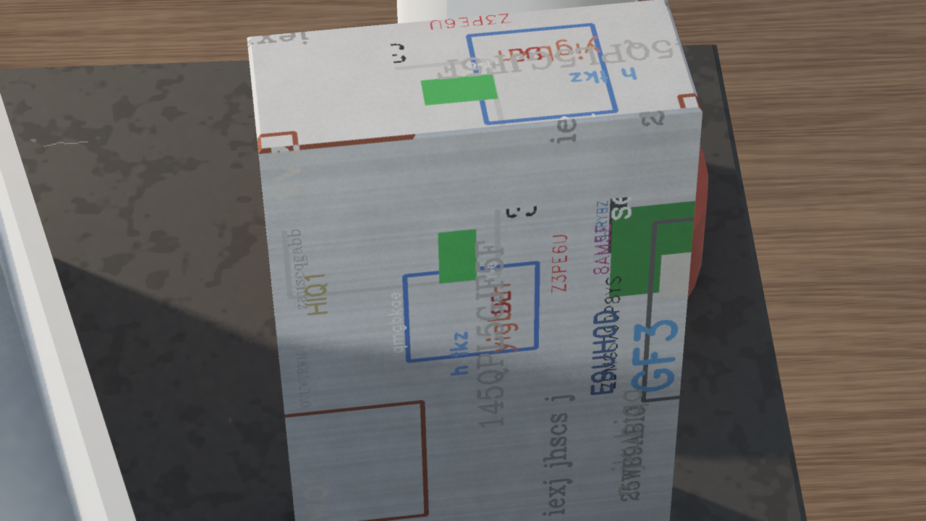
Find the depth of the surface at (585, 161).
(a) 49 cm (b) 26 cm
a
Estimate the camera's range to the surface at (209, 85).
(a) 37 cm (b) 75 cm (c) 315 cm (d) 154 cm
b
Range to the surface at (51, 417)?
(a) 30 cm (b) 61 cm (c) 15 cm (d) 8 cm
b
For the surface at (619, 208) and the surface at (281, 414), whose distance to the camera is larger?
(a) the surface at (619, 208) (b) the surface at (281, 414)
b
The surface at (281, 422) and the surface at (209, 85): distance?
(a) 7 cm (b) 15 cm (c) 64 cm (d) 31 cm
b
